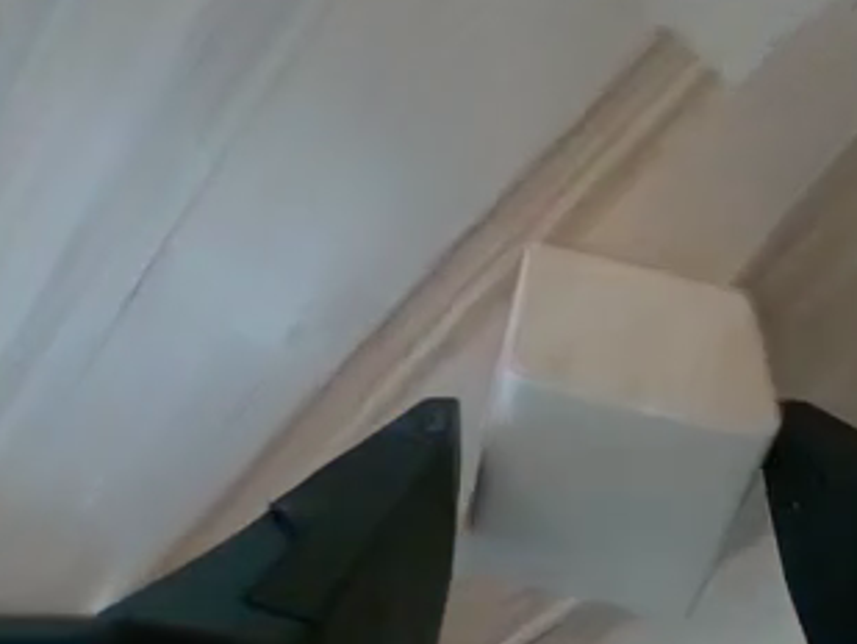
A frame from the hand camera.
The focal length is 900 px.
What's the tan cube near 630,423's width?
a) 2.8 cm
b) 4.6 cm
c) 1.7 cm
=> a
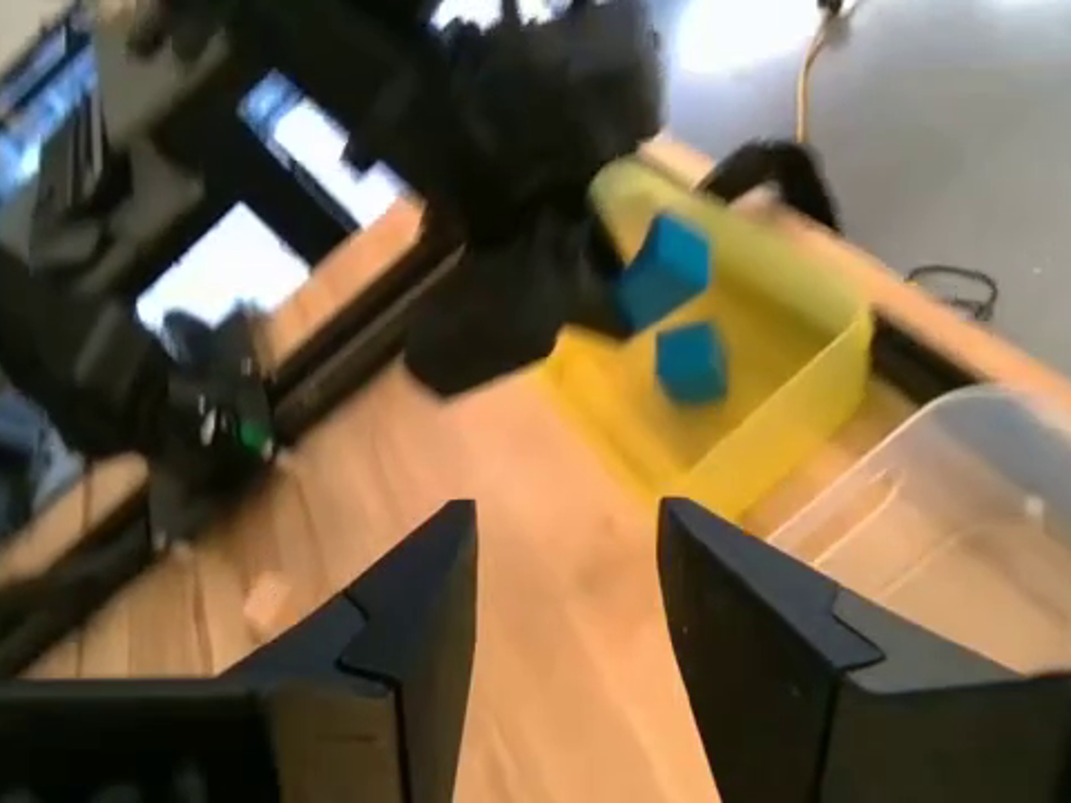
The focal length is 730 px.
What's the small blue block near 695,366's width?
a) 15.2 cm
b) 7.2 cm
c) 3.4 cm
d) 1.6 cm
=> c
